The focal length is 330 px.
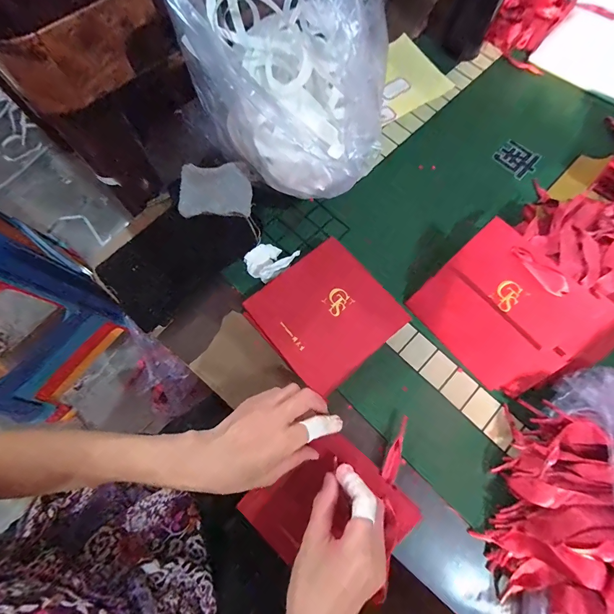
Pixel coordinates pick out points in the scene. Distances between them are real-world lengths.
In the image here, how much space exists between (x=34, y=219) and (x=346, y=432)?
1.247m

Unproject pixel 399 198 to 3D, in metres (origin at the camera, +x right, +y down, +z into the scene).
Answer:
(0.126, -0.149, 0.451)

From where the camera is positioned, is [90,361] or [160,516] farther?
[90,361]

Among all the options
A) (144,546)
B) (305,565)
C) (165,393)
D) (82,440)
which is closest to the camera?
(305,565)

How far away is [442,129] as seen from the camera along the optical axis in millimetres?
497

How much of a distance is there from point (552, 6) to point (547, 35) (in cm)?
5.8

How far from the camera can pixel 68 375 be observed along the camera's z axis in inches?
29.29

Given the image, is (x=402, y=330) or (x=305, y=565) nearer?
(x=305, y=565)

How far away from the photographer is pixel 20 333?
932 millimetres

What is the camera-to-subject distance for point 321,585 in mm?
262

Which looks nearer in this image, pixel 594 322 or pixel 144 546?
pixel 594 322

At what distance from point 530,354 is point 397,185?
0.873ft

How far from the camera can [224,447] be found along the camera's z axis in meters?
0.292

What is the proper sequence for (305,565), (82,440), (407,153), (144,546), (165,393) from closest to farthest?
1. (305,565)
2. (82,440)
3. (144,546)
4. (407,153)
5. (165,393)

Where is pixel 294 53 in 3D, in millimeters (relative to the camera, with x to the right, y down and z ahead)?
(-13, -252, 327)

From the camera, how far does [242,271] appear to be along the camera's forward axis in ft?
1.389

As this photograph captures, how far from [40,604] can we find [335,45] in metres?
0.557

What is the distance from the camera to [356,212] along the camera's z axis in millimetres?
446

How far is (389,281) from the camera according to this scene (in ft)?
1.443

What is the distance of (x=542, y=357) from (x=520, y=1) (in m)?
0.619

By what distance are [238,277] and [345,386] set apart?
7.55 inches

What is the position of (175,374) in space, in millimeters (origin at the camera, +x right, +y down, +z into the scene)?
(-304, 157, 764)

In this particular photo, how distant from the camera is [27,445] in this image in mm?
306
